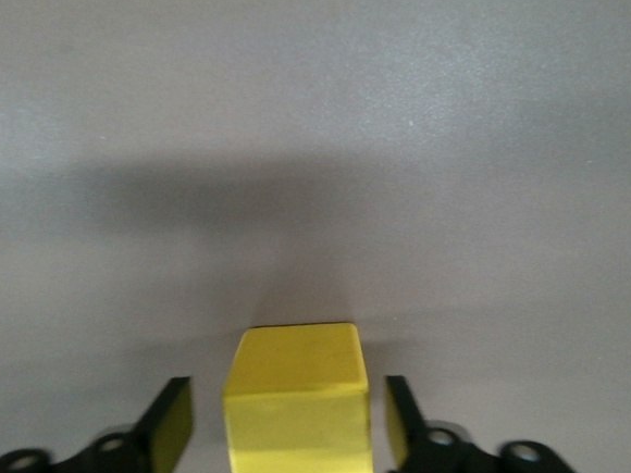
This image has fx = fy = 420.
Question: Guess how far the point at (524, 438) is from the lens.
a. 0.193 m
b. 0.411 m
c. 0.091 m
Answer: a

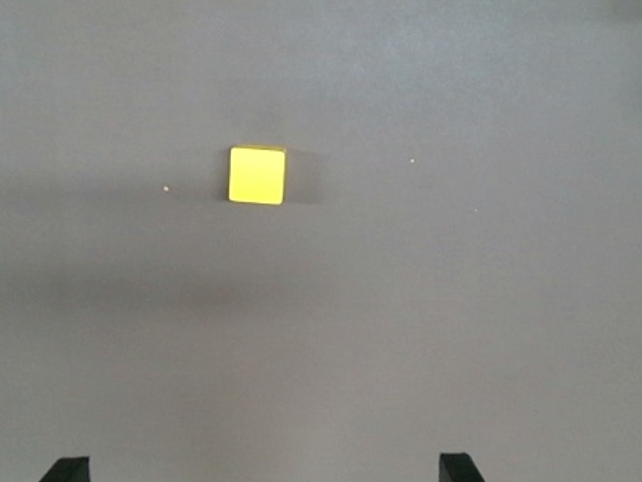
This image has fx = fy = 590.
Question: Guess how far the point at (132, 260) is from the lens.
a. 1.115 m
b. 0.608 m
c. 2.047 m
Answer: b

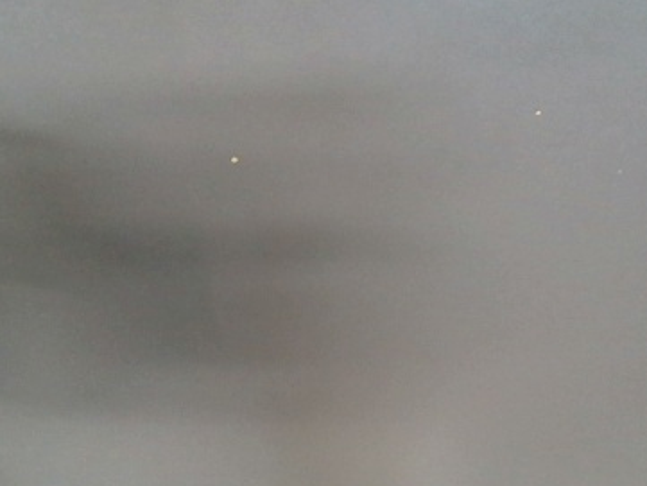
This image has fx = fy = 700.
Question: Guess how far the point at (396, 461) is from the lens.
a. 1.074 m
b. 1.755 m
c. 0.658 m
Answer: c

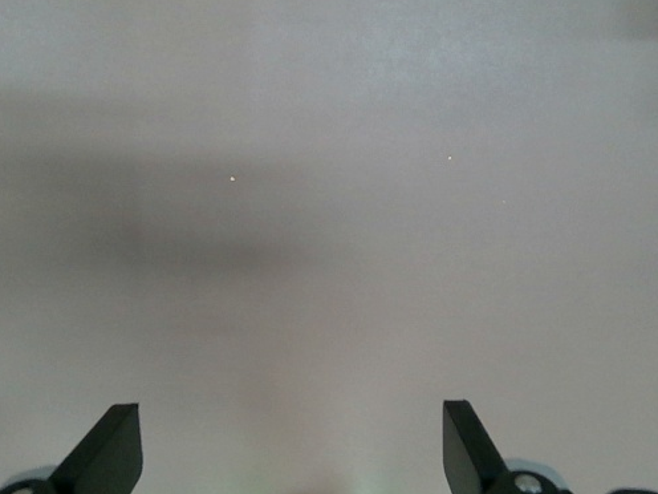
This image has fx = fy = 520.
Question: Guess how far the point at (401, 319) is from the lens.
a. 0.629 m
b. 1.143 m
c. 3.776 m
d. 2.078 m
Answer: a

